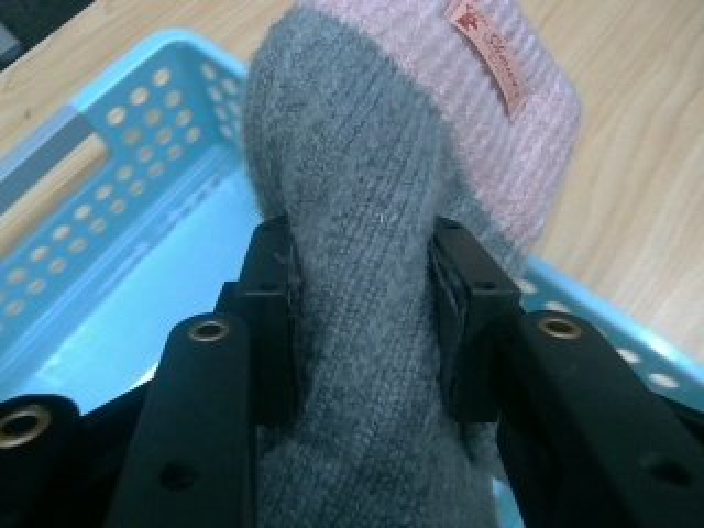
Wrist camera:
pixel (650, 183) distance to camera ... 29 cm
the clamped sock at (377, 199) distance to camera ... 10 cm
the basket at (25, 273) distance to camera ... 24 cm
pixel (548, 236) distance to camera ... 28 cm
